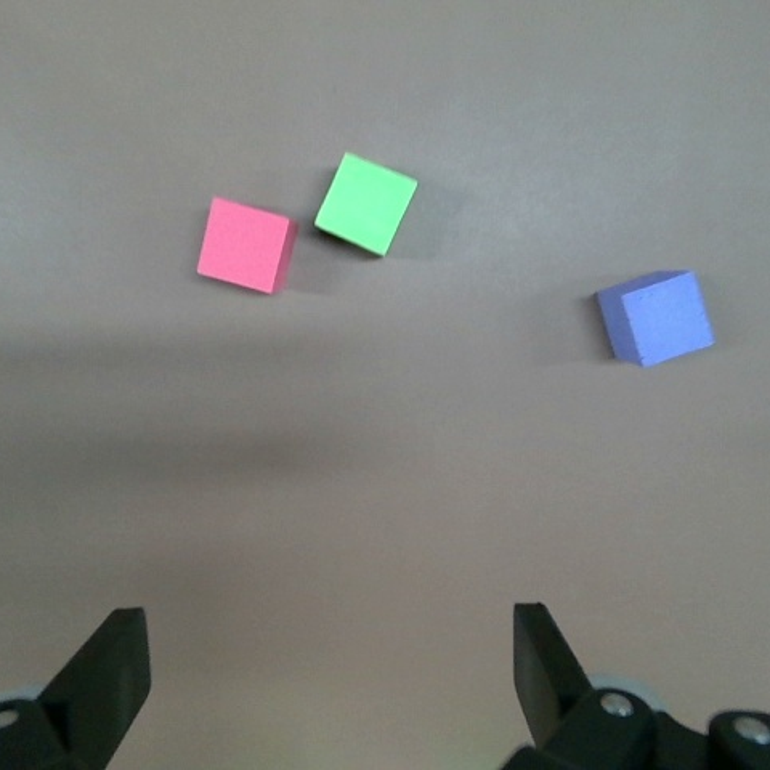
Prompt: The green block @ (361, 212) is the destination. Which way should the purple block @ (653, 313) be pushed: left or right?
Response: left

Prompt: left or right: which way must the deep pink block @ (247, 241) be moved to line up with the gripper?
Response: right

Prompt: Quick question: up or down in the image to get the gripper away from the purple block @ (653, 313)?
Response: down

